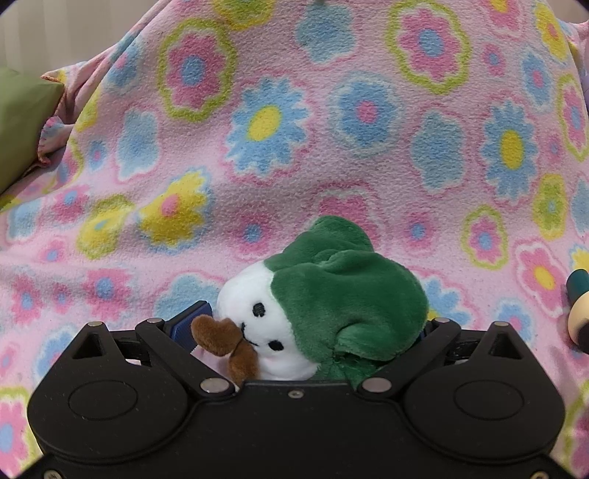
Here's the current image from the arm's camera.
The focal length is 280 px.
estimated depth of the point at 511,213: 0.166 m
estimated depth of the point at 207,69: 0.167 m
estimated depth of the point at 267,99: 0.174 m
